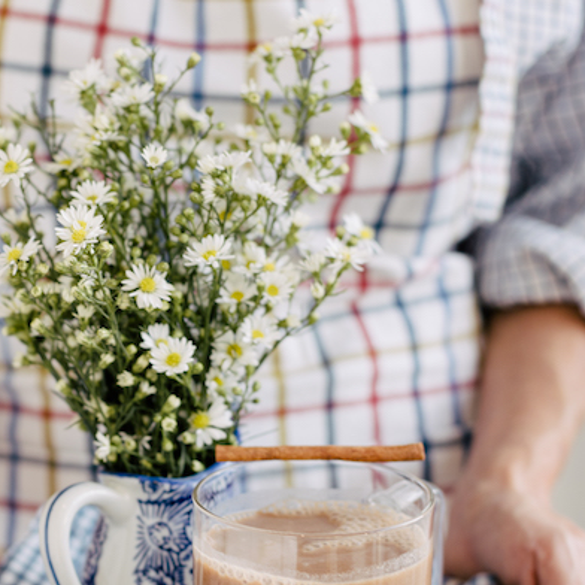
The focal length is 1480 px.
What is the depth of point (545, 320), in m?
0.71
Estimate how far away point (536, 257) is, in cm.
70.6
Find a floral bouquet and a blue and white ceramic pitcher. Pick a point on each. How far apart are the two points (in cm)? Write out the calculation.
Floral bouquet: at (166, 241), depth ≈ 50.9 cm
Blue and white ceramic pitcher: at (129, 573), depth ≈ 52.1 cm
Gap across the image ≈ 11.6 cm
Depth gap = 52.1 - 50.9 = 1.2 cm
Distance = √(gap across the image² + depth gap²) = √(11.6² + 1.2²) = 11.7 cm
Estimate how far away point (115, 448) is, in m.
0.50
